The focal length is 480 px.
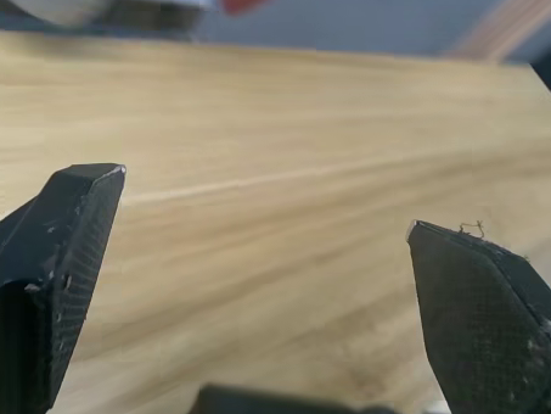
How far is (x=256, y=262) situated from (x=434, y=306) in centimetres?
16.2

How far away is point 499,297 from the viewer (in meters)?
0.077

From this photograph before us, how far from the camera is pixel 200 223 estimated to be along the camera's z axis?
0.253 metres

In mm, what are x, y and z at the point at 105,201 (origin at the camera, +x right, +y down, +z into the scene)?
(-31, -1, 85)

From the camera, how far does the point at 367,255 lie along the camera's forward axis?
289 mm

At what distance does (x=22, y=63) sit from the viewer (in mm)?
257

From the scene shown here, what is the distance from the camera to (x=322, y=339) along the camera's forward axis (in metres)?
0.242

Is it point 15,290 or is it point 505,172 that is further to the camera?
point 505,172

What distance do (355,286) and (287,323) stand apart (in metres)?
0.051

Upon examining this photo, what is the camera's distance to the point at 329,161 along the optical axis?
0.326 m

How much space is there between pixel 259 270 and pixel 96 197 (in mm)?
177

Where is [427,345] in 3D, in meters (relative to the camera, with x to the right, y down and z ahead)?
(0.030, 0.027, 0.098)

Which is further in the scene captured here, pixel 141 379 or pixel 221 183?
pixel 221 183

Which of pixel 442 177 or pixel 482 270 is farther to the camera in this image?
pixel 442 177

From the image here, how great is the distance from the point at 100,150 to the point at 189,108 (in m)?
0.071

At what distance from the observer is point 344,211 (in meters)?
0.303

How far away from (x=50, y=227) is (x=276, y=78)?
309mm

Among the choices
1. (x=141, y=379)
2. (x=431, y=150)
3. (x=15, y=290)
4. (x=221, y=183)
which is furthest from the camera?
(x=431, y=150)

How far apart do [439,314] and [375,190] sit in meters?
0.236

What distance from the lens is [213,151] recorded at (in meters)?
0.288

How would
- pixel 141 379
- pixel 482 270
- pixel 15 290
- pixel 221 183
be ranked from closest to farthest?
pixel 15 290, pixel 482 270, pixel 141 379, pixel 221 183

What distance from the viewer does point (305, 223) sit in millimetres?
284

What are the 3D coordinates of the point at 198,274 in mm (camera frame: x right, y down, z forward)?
(-38, 33, 234)
